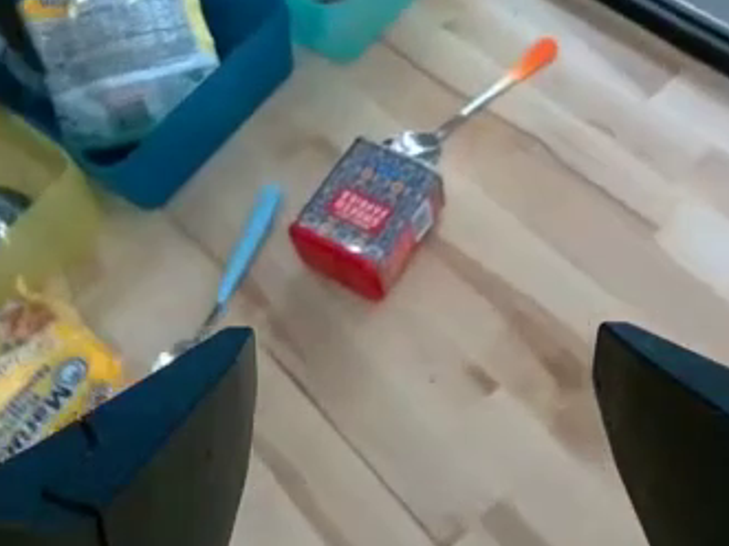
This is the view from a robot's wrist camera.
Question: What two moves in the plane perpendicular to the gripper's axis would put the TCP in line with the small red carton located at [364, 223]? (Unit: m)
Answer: 0.016 meters left, then 0.087 meters down

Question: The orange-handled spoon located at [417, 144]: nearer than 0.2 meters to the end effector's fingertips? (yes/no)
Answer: No

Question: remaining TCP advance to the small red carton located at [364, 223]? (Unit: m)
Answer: 0.314 meters

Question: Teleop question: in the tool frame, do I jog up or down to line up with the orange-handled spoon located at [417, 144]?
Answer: Down

